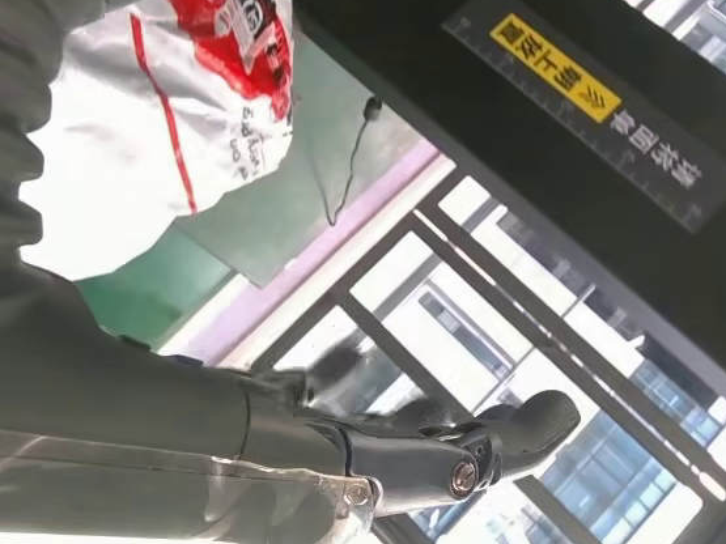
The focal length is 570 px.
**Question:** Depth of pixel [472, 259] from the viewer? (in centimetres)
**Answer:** It's about 274.1 cm away.

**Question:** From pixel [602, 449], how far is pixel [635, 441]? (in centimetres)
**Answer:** Looks like 14.6 cm.

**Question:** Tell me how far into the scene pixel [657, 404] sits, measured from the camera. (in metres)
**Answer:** The camera is 2.345 m from pixel [657, 404].

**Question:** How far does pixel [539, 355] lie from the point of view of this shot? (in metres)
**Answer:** 2.564 m from the camera.

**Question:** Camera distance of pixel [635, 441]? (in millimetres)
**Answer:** Somewhere near 2349 mm.

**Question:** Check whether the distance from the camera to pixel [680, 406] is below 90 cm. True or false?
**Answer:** False

